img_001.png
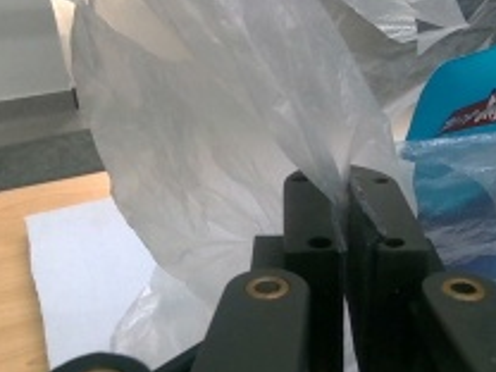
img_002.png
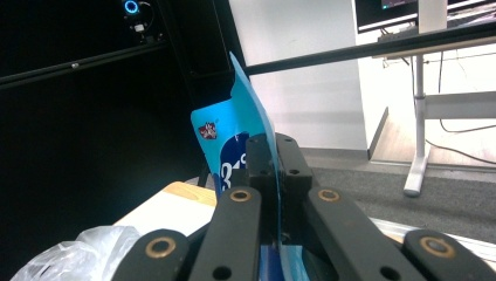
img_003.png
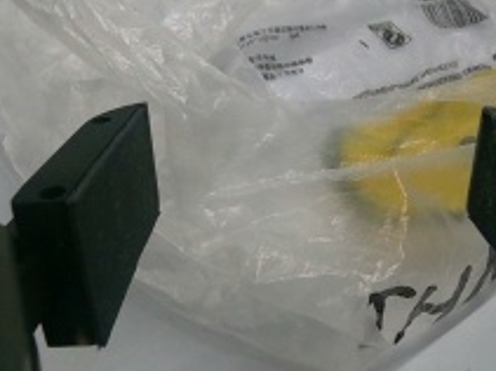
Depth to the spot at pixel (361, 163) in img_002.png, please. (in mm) 1626 millimeters
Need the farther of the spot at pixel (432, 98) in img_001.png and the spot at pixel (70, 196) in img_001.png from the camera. the spot at pixel (70, 196) in img_001.png
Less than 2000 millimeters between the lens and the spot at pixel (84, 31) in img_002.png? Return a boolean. true
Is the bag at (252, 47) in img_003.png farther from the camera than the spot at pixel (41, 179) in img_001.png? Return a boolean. false
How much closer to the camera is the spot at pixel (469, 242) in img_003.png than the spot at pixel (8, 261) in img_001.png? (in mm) 266 millimeters
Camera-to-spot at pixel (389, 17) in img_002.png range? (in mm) 1253 millimeters
